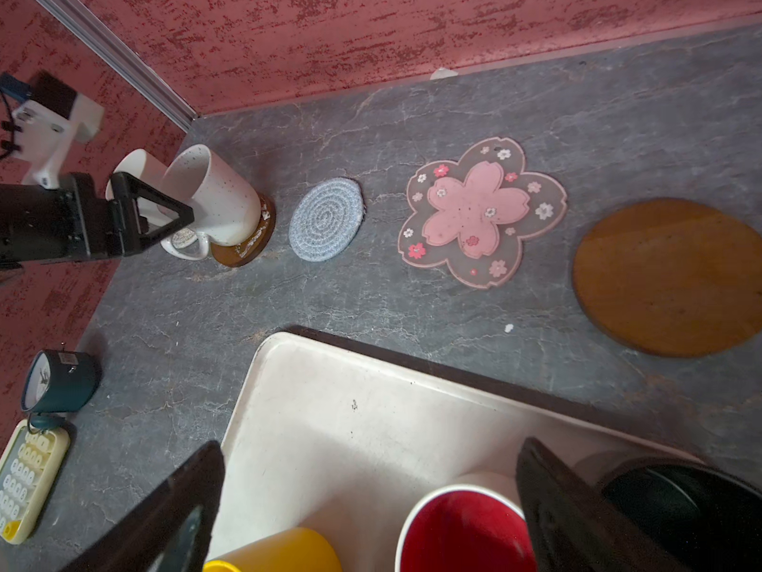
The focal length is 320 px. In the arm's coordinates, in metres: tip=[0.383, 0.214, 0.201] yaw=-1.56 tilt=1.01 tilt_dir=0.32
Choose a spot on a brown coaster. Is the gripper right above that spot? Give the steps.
Brown coaster: at (235, 254)
Spot straight below the gripper: (474, 461)
Gap right in the picture ≈ -0.275 m
Gap up in the picture ≈ 0.229 m
Picture right, in the arm's axes = (cos(yaw), sin(yaw)) = (cos(-1.56), sin(-1.56)) = (0.011, -1.000)
Picture up, in the arm's axes = (-sin(yaw), cos(yaw)) = (1.000, 0.011)
Move = gap right × picture right + gap up × picture up = -0.275 × (0.011, -1.000) + 0.229 × (1.000, 0.011) = (0.226, 0.278) m
New position = tip + move = (0.383, 0.214) + (0.226, 0.278) = (0.609, 0.492) m
Length of the move = √(0.226² + 0.278²) = 0.358 m
Lined up (within 0.02 m)? 0.358 ≥ 0.02, so no
